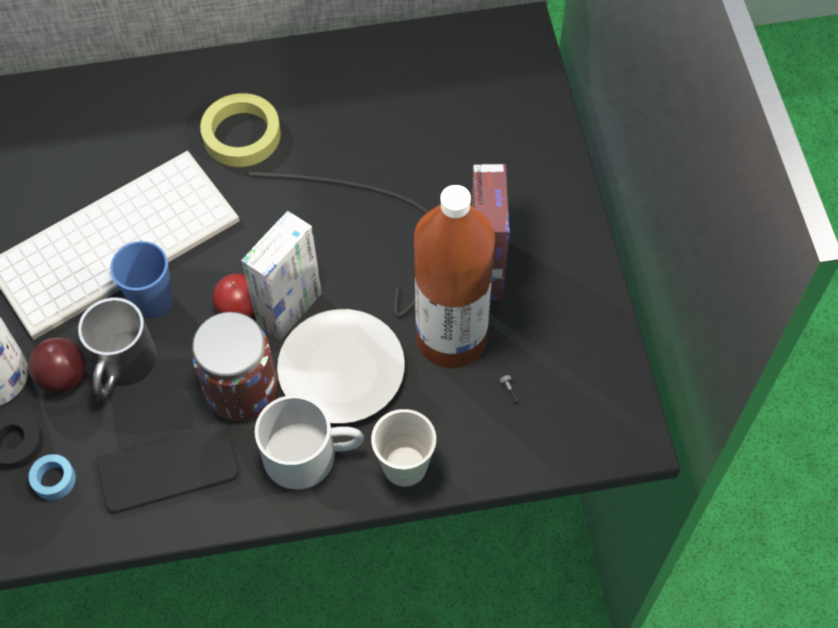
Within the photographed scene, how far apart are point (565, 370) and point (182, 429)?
470 millimetres

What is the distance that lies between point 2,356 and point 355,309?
428 mm

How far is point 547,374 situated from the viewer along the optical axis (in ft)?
5.170

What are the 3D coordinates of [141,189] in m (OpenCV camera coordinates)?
(-0.365, -0.164, 1.691)

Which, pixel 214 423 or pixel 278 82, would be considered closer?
pixel 214 423

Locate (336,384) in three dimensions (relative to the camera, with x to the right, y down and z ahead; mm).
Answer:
(-100, 86, 1567)

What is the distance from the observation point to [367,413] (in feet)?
5.025

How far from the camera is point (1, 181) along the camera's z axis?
1718mm

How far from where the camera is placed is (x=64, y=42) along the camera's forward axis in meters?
1.800

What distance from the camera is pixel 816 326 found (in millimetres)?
2571

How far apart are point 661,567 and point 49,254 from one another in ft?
3.110

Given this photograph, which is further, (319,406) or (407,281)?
(407,281)

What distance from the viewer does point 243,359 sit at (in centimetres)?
144.7

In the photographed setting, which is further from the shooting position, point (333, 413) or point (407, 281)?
point (407, 281)

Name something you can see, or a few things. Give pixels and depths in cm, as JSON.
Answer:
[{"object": "plate", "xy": [342, 364], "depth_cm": 158.0}, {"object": "keyboard", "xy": [92, 234], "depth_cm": 166.0}]

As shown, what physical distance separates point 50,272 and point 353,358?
1.329 feet

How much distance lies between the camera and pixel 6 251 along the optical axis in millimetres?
1650

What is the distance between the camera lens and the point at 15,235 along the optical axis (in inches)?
66.07
